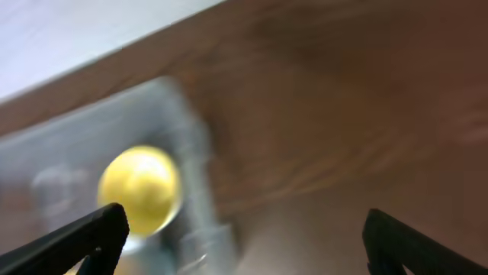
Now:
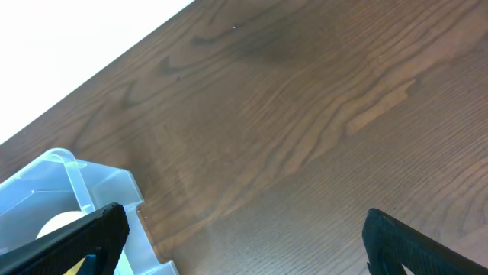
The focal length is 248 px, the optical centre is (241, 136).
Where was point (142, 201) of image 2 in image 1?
[211, 159]
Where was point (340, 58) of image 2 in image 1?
[467, 63]
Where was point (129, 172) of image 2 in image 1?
[203, 126]
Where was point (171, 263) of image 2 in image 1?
[230, 225]
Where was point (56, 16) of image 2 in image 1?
out of view
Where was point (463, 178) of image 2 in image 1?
out of view
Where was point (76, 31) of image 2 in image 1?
out of view
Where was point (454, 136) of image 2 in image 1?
out of view
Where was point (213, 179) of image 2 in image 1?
[291, 155]
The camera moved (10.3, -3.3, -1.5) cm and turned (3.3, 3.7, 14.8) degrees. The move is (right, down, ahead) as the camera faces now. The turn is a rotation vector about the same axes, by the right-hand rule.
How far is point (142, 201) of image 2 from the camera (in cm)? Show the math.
In image 1: (211, 159)
Lens distortion: small
Corrected for the turn = (211, 159) rotated by (-3.3, -3.7, -14.8) degrees = (203, 183)
Shift in x = 203 - 142 = 61 px
Pixels from centre = 203 - 241 = -38 px
Depth = (focal length * move right - pixels from centre * move ahead) / shift = (248 * 10.3 - (-38) * (-1.5)) / 61 = (2554.4 - 57) / 61 = 2497.4 / 61 = 40.9 cm
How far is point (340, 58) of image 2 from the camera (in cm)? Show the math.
In image 1: (467, 63)
Lens distortion: small
Corrected for the turn = (467, 63) rotated by (-3.3, -3.7, -14.8) degrees = (413, 32)
Shift in x = 413 - 340 = 73 px
Pixels from centre = 413 - 241 = 172 px
Depth = (focal length * move right - pixels from centre * move ahead) / shift = (248 * 10.3 - 172 * (-1.5)) / 73 = (2554.4 - (-258)) / 73 = 2812.4 / 73 = 38.5 cm
